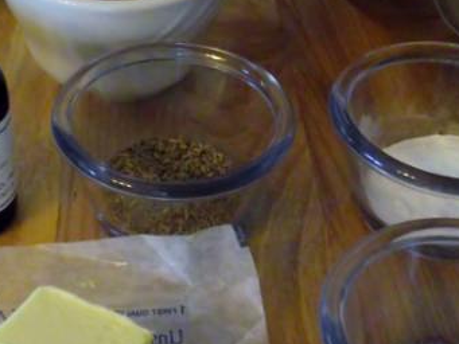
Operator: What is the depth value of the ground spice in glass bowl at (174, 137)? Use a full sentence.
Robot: The distance from the camera to the ground spice in glass bowl at (174, 137) is 0.51 m.
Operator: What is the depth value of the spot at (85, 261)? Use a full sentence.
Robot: The distance from the camera to the spot at (85, 261) is 0.46 m.
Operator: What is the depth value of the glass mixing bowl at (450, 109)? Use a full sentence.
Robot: The distance from the camera to the glass mixing bowl at (450, 109) is 0.50 m.
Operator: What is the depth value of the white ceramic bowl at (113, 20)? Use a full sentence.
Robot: The distance from the camera to the white ceramic bowl at (113, 20) is 0.48 m.
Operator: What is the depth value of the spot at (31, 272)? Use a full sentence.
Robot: The distance from the camera to the spot at (31, 272) is 0.45 m.
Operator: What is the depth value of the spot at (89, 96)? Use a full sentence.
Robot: The distance from the camera to the spot at (89, 96) is 0.49 m.
